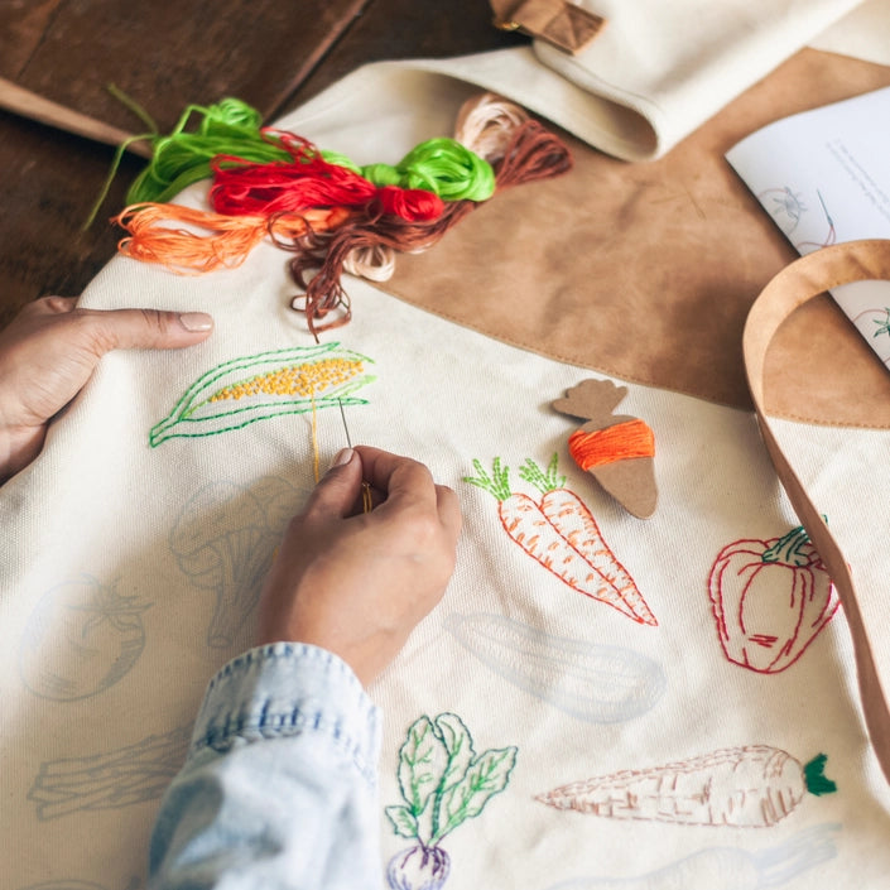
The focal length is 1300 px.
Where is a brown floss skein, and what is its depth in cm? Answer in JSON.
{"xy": [404, 234], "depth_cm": 80.0}
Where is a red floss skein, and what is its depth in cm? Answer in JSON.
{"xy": [308, 187], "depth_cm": 79.6}
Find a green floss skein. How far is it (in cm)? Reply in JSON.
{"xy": [202, 149], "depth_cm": 82.4}
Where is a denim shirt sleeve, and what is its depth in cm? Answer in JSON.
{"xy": [275, 782], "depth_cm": 60.6}
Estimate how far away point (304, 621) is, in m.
0.641
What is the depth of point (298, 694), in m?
0.621
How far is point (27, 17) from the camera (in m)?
0.941
